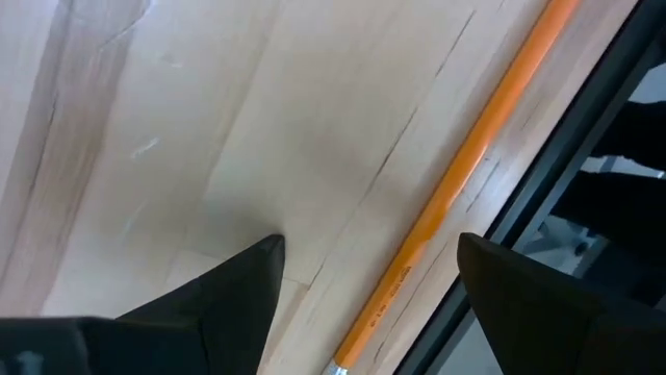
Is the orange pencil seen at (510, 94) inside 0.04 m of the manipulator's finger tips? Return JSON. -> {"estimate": false}
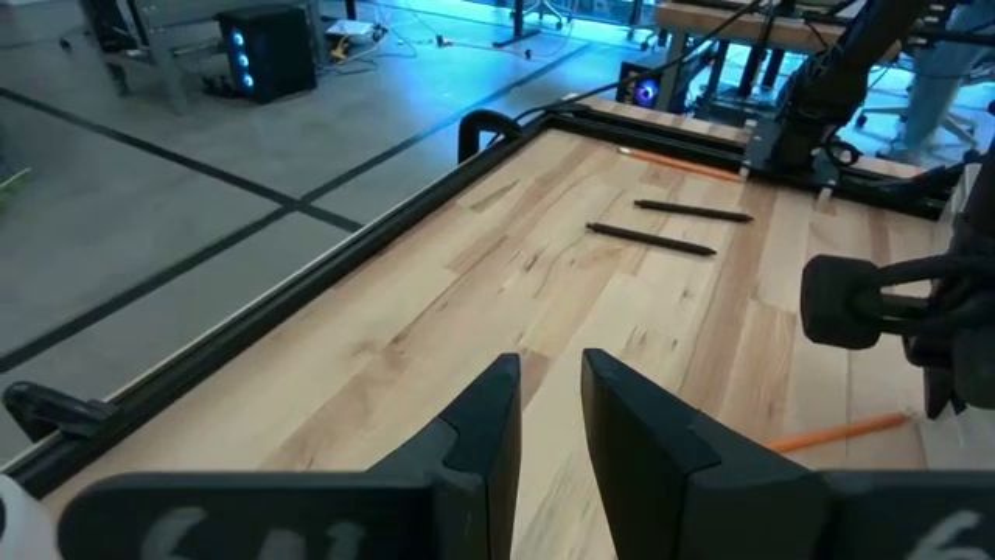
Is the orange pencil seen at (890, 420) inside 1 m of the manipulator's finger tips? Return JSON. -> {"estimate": true}
